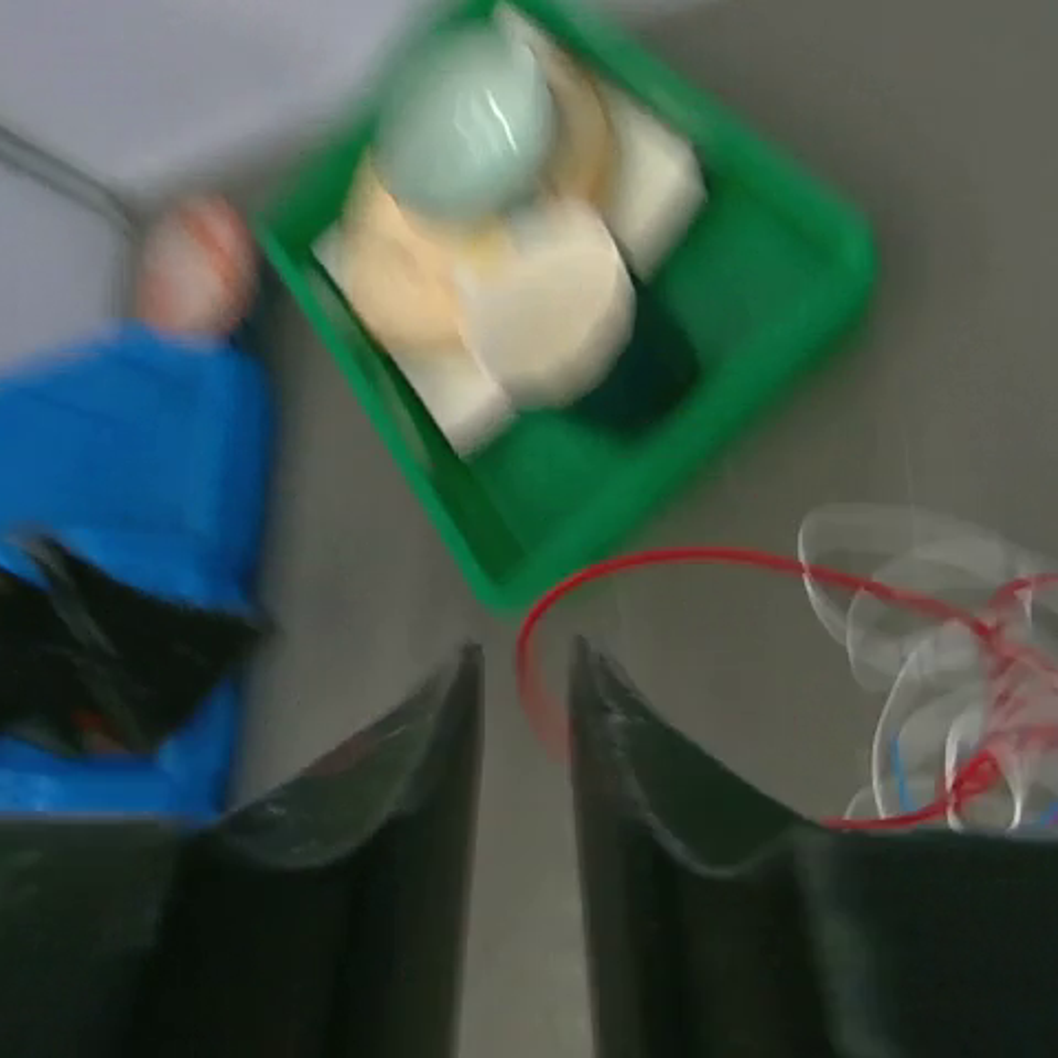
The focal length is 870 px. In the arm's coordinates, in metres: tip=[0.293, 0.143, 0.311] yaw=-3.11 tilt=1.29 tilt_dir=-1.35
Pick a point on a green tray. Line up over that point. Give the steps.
Green tray: pixel (770, 276)
Where the gripper would land: (891, 777)
Gap right in the picture ≈ -0.023 m
Gap up in the picture ≈ 0.258 m
Picture right, in the arm's axes = (cos(yaw), sin(yaw)) = (cos(-3.11), sin(-3.11)) = (-1.000, -0.032)
Picture up, in the arm's axes = (-sin(yaw), cos(yaw)) = (0.032, -1.000)
Move = gap right · picture right + gap up · picture up = -0.023 · (-1.000, -0.032) + 0.258 · (0.032, -1.000) = (0.031, -0.257) m
Target = tip + move = (0.293, 0.143) + (0.031, -0.257) = (0.324, -0.114) m
Distance to move = √(0.031² + (-0.257)²) = 0.259 m
Lined up before moving (within 0.02 m)? 0.259 ≥ 0.02, so no
